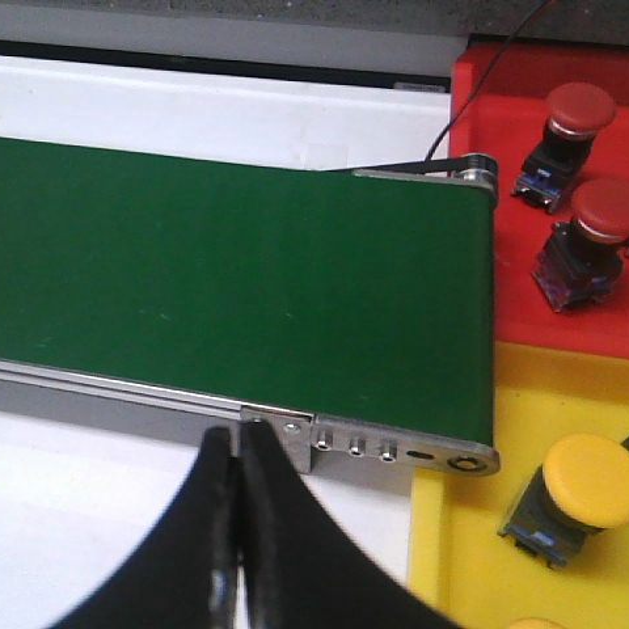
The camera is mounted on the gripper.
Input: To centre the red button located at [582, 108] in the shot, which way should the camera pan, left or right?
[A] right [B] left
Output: A
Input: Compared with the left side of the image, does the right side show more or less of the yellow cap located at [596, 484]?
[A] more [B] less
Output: A
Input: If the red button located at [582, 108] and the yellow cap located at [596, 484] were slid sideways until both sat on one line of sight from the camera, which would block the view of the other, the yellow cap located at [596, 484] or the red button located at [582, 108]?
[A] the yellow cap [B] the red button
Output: A
